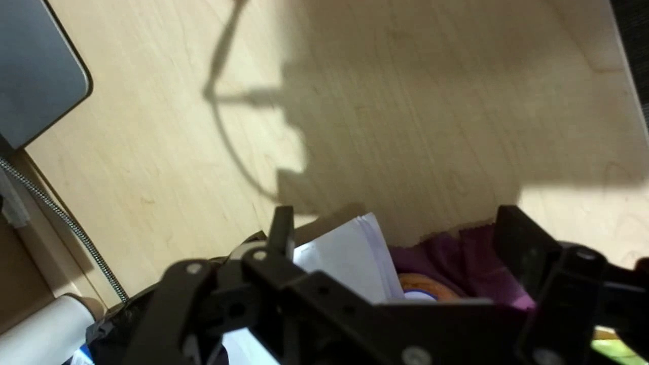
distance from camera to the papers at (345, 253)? 21.6 centimeters.
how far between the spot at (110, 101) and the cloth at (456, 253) 31.4 centimeters.
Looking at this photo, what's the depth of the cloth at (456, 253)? 25.2 centimeters.
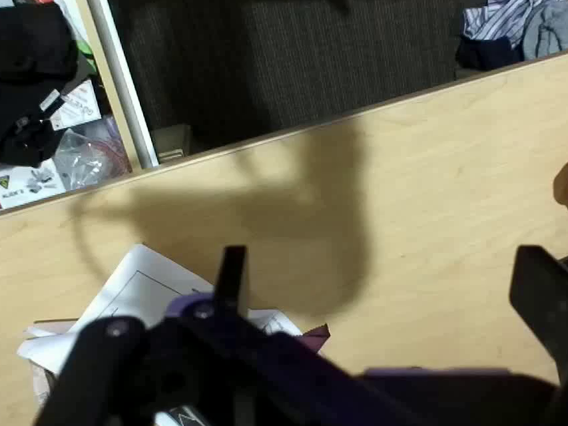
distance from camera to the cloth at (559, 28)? 115.7 centimeters.
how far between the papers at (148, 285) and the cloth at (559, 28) 114.2 centimeters.
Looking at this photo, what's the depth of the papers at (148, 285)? 53.3 centimeters.
